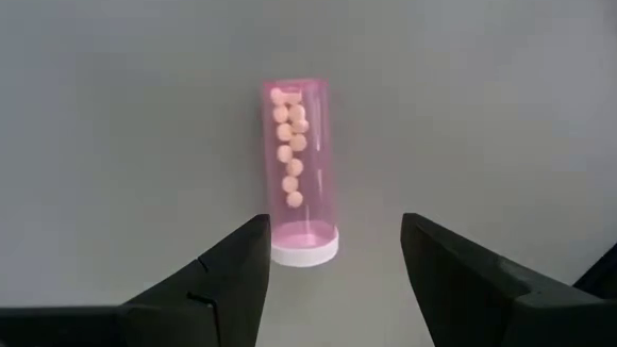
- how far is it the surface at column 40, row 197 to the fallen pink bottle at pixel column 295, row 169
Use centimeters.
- around 8.8 centimeters
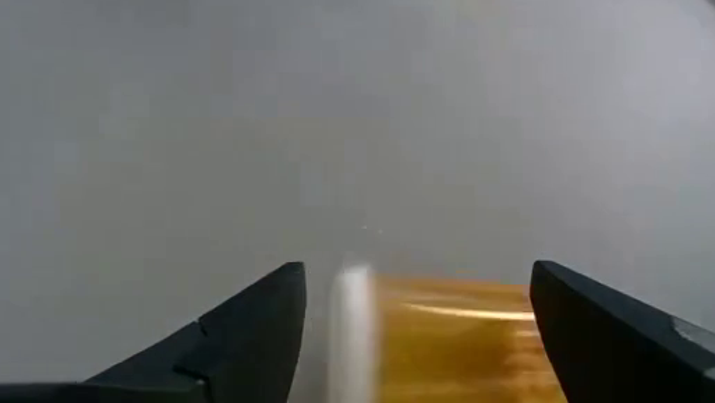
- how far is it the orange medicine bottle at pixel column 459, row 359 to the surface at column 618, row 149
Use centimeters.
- around 13.4 centimeters
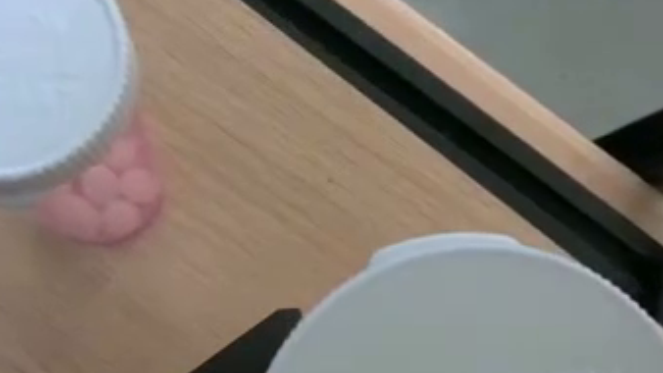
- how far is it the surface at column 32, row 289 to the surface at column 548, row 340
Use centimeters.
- around 9.3 centimeters
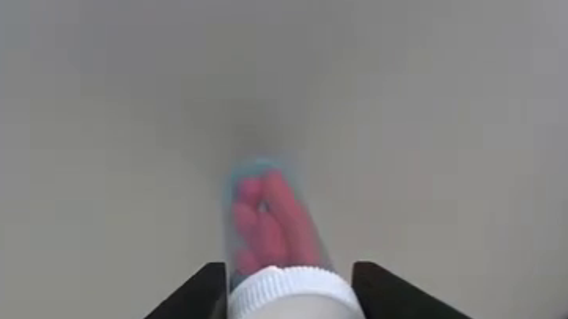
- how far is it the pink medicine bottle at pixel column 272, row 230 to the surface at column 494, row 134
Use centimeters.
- around 7.6 centimeters
